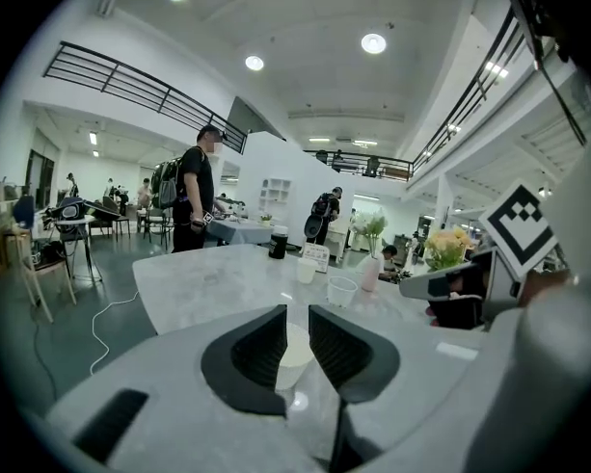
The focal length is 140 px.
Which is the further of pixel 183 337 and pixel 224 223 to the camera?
pixel 224 223

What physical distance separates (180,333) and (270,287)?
0.265 m

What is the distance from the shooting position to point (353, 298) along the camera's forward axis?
432 mm

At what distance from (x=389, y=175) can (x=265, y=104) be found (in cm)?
540.2

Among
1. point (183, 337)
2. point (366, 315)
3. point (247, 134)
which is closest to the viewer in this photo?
point (183, 337)

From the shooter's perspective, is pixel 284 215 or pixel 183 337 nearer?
pixel 183 337

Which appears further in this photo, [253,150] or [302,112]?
[302,112]

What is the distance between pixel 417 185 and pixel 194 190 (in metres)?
5.002

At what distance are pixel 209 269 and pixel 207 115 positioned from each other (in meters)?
4.923

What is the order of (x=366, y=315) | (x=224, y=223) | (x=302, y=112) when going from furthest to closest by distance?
1. (x=302, y=112)
2. (x=224, y=223)
3. (x=366, y=315)

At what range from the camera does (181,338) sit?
0.176 meters

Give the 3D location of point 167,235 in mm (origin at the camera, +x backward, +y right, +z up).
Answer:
(-2626, -2819, 12)

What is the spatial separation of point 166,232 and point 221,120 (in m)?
3.642

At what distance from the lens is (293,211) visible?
3915 mm

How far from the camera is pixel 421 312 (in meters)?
0.358

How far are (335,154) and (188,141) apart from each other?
4.791 meters

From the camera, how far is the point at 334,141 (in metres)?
5.662

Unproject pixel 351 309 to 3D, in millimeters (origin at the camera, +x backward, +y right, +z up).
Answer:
(-367, 155, -206)

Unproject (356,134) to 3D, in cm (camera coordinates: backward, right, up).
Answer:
(-510.9, 254.5, 433.8)

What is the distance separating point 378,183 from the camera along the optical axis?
14.527 feet

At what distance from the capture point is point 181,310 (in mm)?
238

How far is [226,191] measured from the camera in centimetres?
454.2

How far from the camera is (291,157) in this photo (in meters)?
3.914
